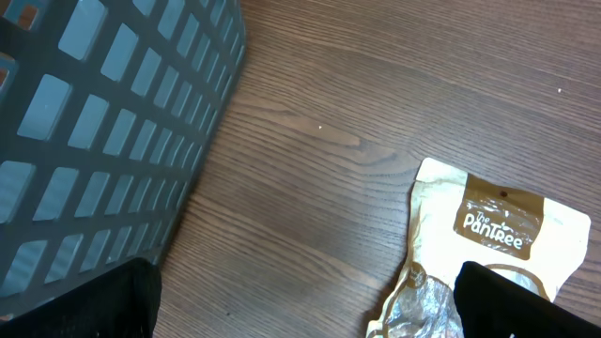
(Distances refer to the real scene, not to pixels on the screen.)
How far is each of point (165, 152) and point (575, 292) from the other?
1.236ft

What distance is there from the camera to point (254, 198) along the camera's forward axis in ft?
1.05

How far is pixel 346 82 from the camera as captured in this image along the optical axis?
326mm

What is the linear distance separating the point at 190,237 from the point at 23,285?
18.6 centimetres

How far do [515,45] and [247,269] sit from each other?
360 millimetres

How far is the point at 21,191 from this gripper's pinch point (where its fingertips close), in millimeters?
119

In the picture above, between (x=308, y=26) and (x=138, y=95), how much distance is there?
0.747 ft

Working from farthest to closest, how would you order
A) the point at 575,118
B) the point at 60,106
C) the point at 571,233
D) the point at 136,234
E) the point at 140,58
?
the point at 575,118
the point at 571,233
the point at 136,234
the point at 140,58
the point at 60,106

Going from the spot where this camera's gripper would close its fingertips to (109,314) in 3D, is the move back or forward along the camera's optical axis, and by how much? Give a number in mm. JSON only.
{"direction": "back", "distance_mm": 20}

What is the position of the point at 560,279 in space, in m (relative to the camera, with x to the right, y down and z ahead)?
(0.228, 0.096, 0.266)

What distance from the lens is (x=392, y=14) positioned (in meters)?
0.33

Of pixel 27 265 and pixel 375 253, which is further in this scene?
pixel 375 253

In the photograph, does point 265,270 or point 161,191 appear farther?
point 265,270

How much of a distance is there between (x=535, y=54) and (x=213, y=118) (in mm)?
330

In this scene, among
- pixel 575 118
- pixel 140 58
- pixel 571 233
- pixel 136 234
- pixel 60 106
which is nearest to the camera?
pixel 60 106

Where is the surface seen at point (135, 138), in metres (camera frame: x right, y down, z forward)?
(-0.099, -0.019, 0.182)

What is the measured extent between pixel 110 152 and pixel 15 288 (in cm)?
7.4

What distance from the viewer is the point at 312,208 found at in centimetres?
31.4

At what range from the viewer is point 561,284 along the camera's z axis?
266mm

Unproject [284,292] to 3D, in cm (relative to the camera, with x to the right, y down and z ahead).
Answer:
(-1.8, 12.4, 30.7)

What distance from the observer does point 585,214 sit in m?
0.28

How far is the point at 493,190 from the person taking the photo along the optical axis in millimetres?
287

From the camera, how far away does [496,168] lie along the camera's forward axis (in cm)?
29.9

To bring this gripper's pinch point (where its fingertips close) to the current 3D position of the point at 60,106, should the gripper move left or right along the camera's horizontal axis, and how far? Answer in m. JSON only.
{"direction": "left", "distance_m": 0.100}

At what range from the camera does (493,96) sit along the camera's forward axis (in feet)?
1.01

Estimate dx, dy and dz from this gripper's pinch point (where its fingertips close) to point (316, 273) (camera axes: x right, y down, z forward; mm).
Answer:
(16, 70, 210)
